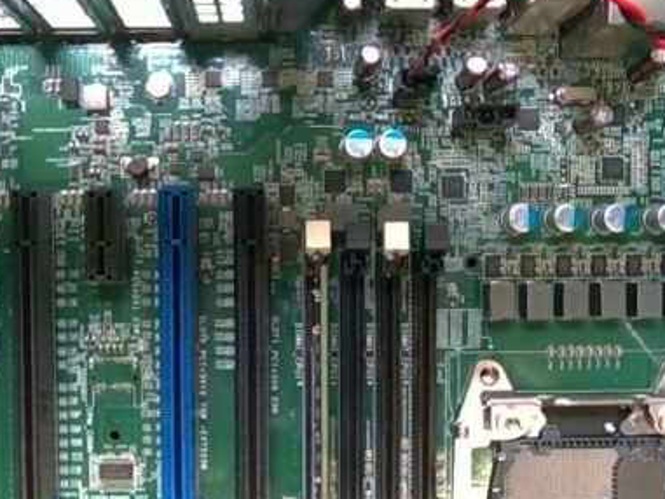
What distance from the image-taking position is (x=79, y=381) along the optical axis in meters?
0.190

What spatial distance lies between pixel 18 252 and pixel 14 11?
0.206 feet

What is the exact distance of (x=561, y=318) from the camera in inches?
7.77

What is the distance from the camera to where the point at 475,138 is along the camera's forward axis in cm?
20.1

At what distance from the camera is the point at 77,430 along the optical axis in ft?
0.621

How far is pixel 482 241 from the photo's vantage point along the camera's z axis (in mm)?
200

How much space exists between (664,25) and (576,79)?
30mm

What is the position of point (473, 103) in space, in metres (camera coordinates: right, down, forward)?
(0.038, -0.039, 0.193)

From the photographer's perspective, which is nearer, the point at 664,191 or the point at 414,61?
the point at 414,61

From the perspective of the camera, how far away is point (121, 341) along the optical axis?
0.627 feet

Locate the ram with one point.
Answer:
(316,386)

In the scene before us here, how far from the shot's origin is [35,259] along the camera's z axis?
186 mm

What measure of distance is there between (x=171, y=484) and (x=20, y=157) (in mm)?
101

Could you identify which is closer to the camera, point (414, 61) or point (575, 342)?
point (414, 61)

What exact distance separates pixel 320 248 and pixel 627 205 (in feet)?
0.299

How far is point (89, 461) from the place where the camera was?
18.9 cm

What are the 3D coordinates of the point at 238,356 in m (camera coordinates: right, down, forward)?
(-0.026, 0.030, 0.189)
